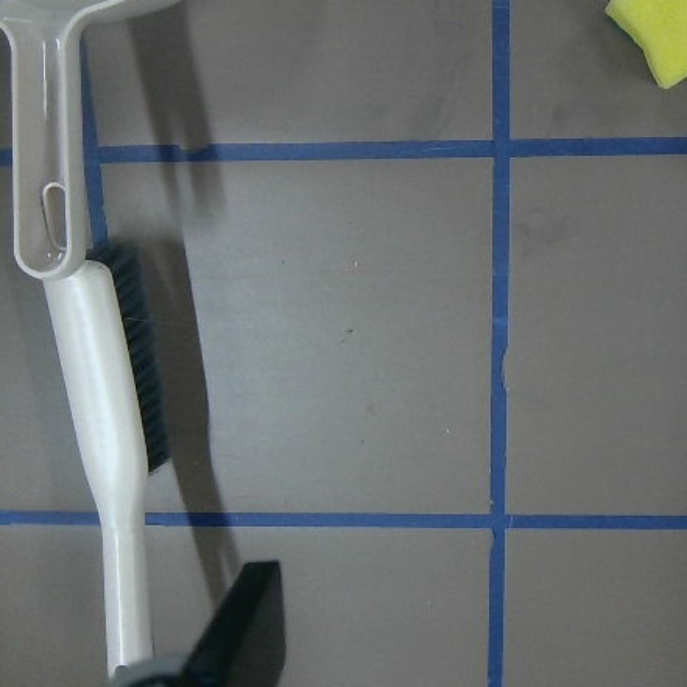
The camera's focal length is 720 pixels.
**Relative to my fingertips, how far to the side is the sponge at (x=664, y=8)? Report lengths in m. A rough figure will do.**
My estimate is 0.10 m to the right.

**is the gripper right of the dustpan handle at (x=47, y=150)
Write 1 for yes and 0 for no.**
1

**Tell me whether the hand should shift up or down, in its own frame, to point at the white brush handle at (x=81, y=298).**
Go up.

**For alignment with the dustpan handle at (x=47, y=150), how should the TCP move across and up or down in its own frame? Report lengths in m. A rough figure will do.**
Move 0.21 m to the left and 0.12 m up.

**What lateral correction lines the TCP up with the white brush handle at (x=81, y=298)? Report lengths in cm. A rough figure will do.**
Estimate: 21 cm to the left.

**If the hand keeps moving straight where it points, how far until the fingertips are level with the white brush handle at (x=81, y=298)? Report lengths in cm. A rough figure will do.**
Looks like 23 cm.

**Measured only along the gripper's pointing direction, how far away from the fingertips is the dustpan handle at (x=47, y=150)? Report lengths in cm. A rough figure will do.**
The dustpan handle at (x=47, y=150) is 21 cm ahead.

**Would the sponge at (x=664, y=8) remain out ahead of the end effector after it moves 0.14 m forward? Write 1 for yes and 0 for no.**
1

